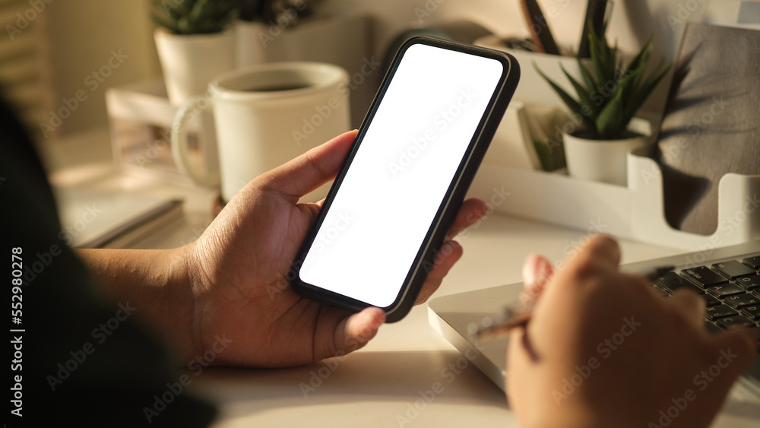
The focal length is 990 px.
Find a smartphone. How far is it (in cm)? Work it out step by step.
Pixel: (404, 175)
Endpoints: (336, 305), (475, 48)
Span in the image = sqrt((475 - 336)^2 + (305 - 48)^2) = 292 px
Physical span ≈ 16.0 cm
Distance from the camera = focal length * physical span / span in the image = 990 * 16.0 / 292 = 54.2 cm
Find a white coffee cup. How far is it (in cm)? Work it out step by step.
Pixel: (266, 119)
Endpoints: (175, 157), (345, 86)
Span in the image = sqrt((345 - 175)^2 + (157 - 86)^2) = 184 px
Physical span ≈ 13.2 cm
Distance from the camera = focal length * physical span / span in the image = 990 * 13.2 / 184 = 71.0 cm
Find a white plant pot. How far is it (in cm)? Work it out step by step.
Pixel: (600, 157)
Endpoints: (565, 158), (648, 141)
Span in the image = sqrt((648 - 565)^2 + (158 - 141)^2) = 85 px
Physical span ≈ 5.7 cm
Distance from the camera = focal length * physical span / span in the image = 990 * 5.7 / 85 = 66.4 cm
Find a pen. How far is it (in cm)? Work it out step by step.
Pixel: (527, 312)
Endpoints: (475, 333), (674, 266)
Span in the image = sqrt((674 - 475)^2 + (333 - 266)^2) = 210 px
Physical span ≈ 9.0 cm
Distance from the camera = focal length * physical span / span in the image = 990 * 9.0 / 210 = 42.4 cm
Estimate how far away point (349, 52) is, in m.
0.90
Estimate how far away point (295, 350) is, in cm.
53.4
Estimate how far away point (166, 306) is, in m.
0.56
